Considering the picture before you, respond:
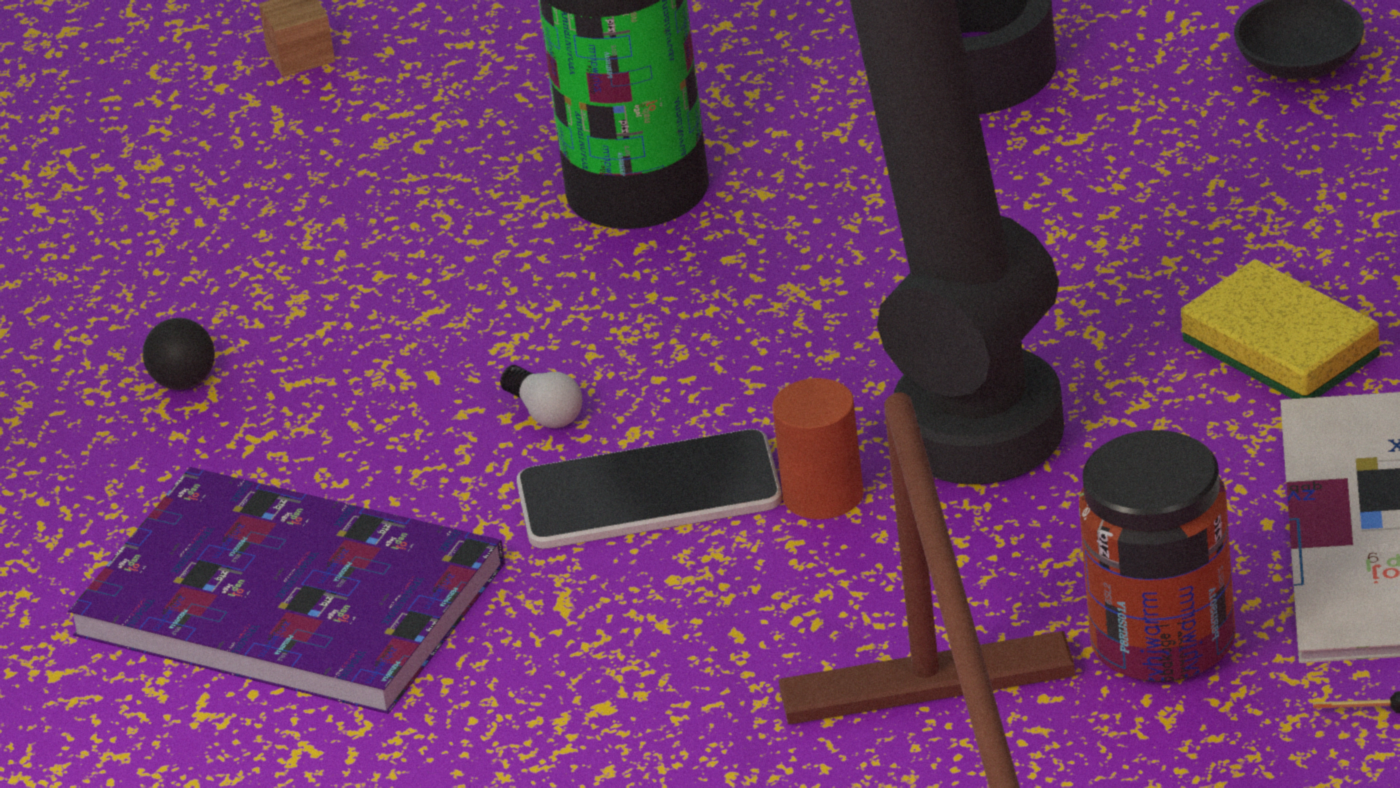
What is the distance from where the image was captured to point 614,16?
3923 millimetres

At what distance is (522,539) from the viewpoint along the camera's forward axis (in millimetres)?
3786

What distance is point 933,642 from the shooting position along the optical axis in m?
3.62

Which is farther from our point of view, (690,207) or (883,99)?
(690,207)

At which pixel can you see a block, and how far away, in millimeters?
(296, 34), 4171 millimeters

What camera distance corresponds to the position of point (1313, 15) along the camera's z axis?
161.53 inches

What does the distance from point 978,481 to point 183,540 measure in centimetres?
45.4

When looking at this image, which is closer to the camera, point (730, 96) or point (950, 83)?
point (950, 83)

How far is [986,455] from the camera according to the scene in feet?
12.36

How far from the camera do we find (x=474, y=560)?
3.75 m

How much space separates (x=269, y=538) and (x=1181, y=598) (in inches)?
21.32

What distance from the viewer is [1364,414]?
12.416 feet

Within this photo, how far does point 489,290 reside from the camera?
3.98 meters

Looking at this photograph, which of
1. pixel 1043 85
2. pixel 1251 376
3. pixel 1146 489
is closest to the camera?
pixel 1146 489

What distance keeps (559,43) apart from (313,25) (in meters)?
0.27

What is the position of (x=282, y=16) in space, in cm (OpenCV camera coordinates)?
(-26.3, -23.7, 417.6)

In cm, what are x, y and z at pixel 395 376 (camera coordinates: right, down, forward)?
(-18.0, -1.0, 392.2)

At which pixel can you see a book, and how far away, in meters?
(288,589), 3.742 meters

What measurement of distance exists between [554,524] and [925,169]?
1.000ft
